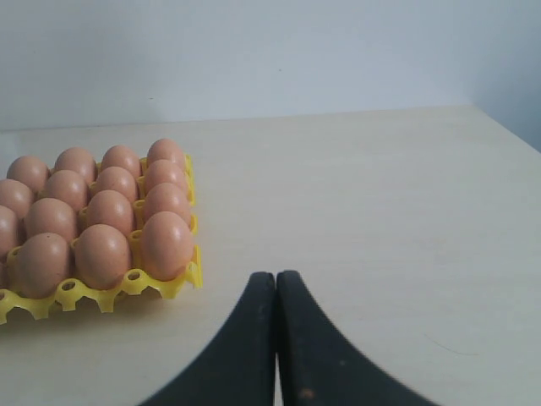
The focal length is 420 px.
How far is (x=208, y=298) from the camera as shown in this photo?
367mm

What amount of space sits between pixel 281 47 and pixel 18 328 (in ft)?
1.681

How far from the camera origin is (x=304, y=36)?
25.67 inches

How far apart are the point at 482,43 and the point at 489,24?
29mm

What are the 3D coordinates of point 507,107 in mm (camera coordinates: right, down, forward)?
(421, -139, 744)

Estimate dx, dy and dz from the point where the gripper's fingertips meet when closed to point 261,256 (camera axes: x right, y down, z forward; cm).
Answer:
(-0.9, 3.6, 29.2)

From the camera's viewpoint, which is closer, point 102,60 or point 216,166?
point 216,166

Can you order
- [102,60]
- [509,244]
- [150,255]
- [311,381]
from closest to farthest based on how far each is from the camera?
1. [311,381]
2. [150,255]
3. [509,244]
4. [102,60]

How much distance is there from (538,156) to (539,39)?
22.9cm

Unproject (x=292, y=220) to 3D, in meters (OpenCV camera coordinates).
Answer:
(0.025, 0.038, 0.463)

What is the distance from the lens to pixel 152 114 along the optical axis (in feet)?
2.321

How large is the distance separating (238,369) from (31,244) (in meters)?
0.311

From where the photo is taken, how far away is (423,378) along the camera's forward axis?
0.982 ft

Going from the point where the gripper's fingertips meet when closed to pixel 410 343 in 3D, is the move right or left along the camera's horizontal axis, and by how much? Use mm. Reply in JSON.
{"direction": "right", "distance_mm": 107}

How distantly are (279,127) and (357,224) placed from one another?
10.80 inches

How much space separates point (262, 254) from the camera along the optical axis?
416mm

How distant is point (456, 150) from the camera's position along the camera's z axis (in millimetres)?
598

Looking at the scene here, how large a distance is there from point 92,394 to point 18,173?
0.249m

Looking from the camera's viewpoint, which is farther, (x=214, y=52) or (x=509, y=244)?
(x=214, y=52)

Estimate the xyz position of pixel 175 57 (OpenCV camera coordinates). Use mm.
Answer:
(-147, -203, 657)

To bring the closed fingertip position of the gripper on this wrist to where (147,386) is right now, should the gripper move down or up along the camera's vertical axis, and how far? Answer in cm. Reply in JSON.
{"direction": "down", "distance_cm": 10.8}

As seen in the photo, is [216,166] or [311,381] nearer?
[311,381]

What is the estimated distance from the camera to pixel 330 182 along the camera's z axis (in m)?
0.530

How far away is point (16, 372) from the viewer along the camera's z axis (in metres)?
0.308

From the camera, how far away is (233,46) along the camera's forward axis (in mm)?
654

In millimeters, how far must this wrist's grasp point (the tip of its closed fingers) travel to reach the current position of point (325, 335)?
39

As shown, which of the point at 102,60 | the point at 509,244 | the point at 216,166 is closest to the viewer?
the point at 509,244
